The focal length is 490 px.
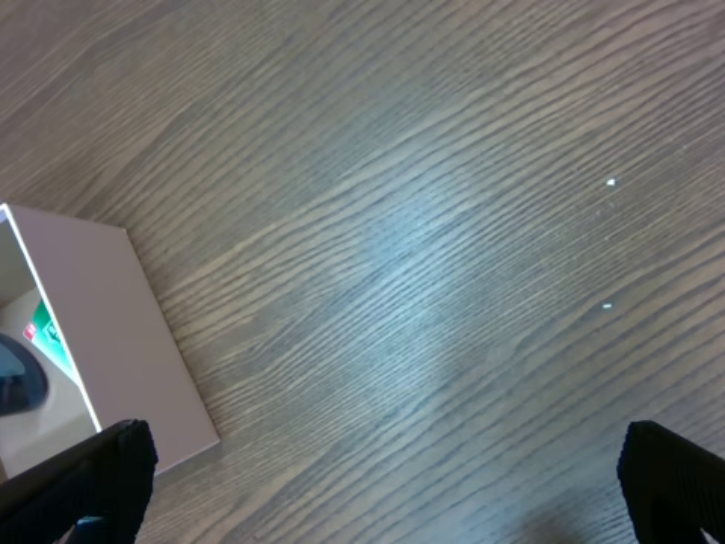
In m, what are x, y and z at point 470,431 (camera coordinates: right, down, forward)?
(0.073, 0.107, 0.326)

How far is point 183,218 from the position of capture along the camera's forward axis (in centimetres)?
38.7

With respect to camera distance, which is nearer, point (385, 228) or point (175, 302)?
point (385, 228)

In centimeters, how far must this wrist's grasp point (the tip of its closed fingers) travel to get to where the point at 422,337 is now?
24.7

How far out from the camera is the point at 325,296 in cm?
35.6

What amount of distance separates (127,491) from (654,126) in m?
0.352

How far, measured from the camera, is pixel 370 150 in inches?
14.04

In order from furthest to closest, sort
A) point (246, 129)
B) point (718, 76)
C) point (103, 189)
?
point (103, 189) → point (246, 129) → point (718, 76)

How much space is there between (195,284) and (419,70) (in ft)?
0.760

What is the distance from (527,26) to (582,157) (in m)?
0.102

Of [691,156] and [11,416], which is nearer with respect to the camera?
[691,156]

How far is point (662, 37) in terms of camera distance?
0.317m

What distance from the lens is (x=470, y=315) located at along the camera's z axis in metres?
0.332

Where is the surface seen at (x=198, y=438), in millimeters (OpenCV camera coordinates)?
(-114, 116, 345)

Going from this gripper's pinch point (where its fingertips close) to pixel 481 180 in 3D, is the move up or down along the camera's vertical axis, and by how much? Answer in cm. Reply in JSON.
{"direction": "up", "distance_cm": 9.8}

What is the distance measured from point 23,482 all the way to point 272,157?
1.070ft

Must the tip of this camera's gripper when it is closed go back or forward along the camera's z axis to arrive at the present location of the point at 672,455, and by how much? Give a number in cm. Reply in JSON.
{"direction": "back", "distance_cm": 1.9}

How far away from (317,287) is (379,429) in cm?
10.9

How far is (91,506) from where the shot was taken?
3.14 inches

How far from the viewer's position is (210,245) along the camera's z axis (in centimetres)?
38.0

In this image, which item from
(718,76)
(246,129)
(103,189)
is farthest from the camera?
(103,189)

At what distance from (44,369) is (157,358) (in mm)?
128

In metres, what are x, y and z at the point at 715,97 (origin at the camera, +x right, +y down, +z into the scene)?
(0.229, -0.113, 0.307)

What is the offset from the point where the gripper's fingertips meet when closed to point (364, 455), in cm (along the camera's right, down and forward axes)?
(-0.1, 9.3, 24.6)

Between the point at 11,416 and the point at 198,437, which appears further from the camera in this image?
the point at 11,416

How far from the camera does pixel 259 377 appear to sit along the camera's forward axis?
36.3cm

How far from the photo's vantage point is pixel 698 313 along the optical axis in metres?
0.300
